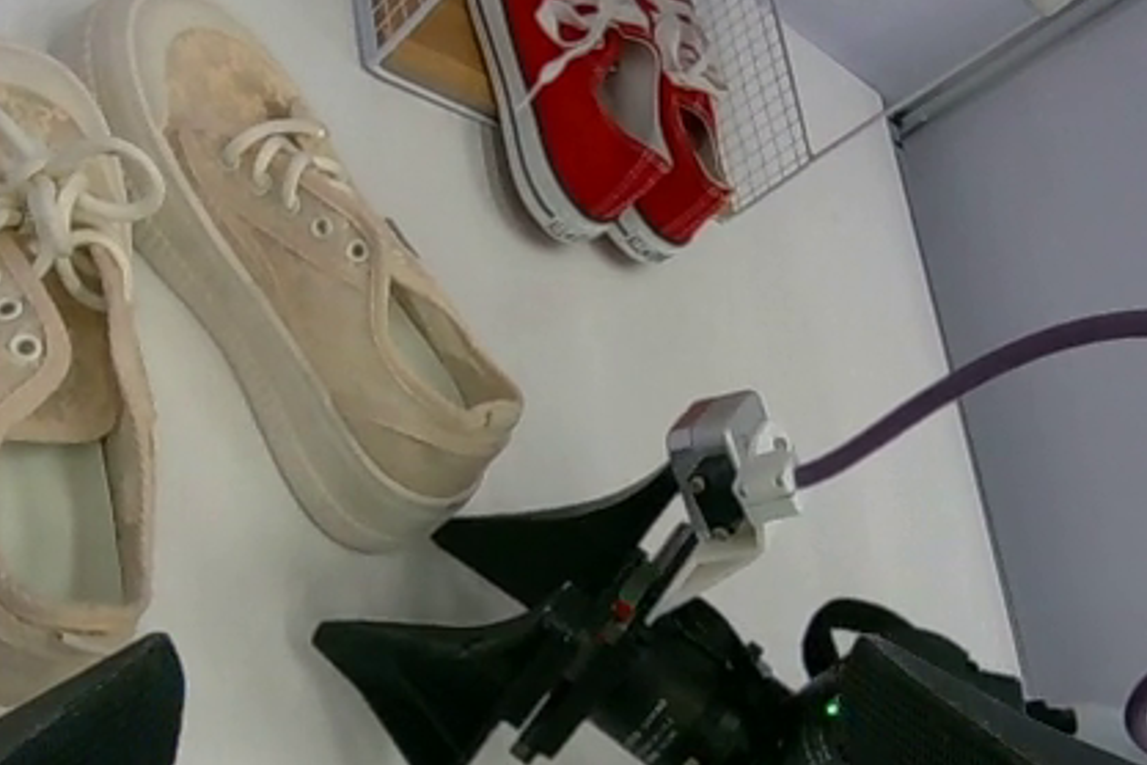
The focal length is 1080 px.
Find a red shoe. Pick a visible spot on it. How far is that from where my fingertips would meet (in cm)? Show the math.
Where the fingertips would meet: at (509, 661), depth ~ 14.9 cm
Red shoe: at (570, 53), depth ~ 57.6 cm
Forward = object depth - fingertip depth = 57.6 - 14.9 = 42.7 cm
Right of the fingertips ~ 2.3 cm
Down from the fingertips ~ -27.3 cm
Straight-line distance = sqrt(forward**2 + right**2 + down**2) = sqrt(42.7**2 + 2.3**2 + (-27.3)**2) = 50.7 cm
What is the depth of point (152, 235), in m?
0.424
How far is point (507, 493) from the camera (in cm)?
53.5
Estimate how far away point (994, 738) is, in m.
0.104
